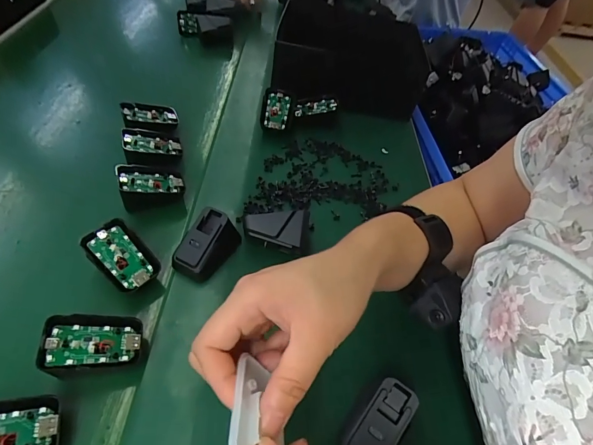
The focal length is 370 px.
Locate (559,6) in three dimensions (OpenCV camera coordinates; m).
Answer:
(1.092, -0.895, 1.522)

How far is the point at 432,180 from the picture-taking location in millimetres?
644

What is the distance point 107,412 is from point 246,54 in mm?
565

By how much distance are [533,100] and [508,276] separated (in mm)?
661

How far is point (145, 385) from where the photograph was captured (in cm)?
29.8

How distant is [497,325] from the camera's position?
0.205 m

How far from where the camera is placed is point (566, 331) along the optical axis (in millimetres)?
179

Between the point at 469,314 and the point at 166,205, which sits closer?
the point at 469,314

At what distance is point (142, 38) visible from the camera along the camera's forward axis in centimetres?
72.6

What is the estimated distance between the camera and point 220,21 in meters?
0.653

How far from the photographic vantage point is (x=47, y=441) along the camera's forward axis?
25.0 centimetres

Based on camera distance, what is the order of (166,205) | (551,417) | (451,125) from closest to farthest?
(551,417) → (166,205) → (451,125)

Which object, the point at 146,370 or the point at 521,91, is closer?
the point at 146,370

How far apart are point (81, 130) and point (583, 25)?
2433 millimetres

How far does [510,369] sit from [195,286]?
263mm

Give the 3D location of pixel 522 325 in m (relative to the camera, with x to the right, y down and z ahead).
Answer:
(0.116, 0.053, 0.189)

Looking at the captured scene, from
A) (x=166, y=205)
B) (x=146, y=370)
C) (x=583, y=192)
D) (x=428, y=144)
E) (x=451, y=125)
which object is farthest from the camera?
(x=451, y=125)

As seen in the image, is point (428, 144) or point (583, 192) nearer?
point (583, 192)

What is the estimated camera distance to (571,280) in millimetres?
186

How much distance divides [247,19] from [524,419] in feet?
2.477

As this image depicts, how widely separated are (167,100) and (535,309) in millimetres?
888

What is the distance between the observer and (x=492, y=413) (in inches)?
8.00

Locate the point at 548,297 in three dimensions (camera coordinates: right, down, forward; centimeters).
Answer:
(12.9, 3.9, 18.8)
